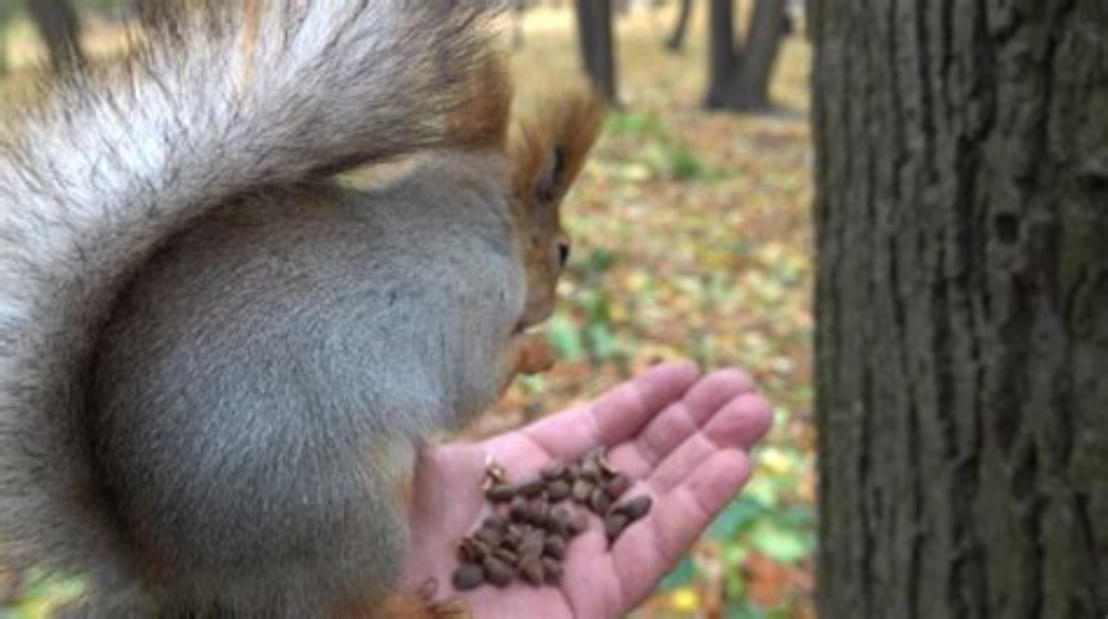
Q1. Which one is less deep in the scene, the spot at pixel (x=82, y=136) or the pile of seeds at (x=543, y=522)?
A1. The spot at pixel (x=82, y=136) is nearer the lens.

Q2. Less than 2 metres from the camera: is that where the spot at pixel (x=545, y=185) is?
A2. yep

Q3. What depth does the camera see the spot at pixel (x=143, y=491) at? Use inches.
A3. Estimated at 20.3 inches.

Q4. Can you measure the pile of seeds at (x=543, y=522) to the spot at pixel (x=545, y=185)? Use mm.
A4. Estimated: 105 millimetres.

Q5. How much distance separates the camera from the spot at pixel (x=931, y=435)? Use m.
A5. Somewhere near 0.562 metres.

